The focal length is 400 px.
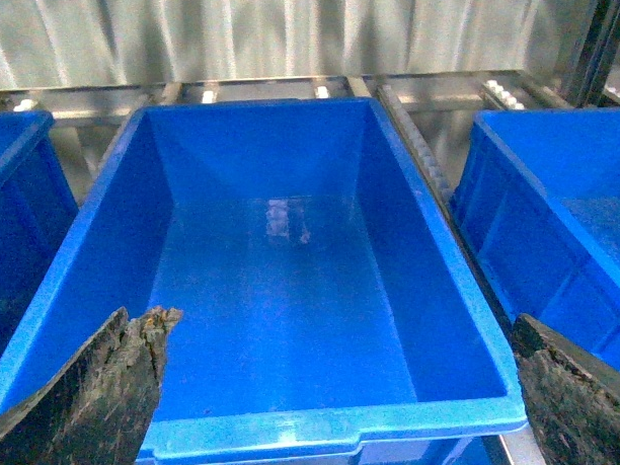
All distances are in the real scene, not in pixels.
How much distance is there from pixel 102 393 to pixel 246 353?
42.4 cm

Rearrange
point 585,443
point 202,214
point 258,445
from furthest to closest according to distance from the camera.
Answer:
point 202,214 → point 258,445 → point 585,443

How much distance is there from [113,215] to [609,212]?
780 millimetres

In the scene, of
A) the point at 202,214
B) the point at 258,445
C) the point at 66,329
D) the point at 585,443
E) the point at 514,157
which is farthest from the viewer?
the point at 202,214

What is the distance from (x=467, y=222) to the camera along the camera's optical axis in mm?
592

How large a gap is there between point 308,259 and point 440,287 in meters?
0.26

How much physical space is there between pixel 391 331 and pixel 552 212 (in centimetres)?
22.4

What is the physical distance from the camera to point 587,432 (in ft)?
0.24

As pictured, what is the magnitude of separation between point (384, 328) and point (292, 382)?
134mm

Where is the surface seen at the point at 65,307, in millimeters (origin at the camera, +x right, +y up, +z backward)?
(-205, -63, -333)

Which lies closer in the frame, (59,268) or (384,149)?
(59,268)

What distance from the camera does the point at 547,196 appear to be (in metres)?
0.43

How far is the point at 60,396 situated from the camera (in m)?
0.07

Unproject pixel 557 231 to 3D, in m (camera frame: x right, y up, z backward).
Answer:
(0.247, 0.001, -0.402)

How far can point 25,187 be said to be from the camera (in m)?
0.52

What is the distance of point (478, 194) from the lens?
565mm

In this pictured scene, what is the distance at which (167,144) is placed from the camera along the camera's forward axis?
2.142 feet

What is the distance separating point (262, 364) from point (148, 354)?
40.2cm

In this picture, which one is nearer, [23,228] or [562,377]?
[562,377]

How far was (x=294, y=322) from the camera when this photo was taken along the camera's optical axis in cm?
51.6

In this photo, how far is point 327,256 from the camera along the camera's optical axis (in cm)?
61.3

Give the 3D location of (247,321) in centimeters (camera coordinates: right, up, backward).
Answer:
(-8.0, -11.5, -51.8)
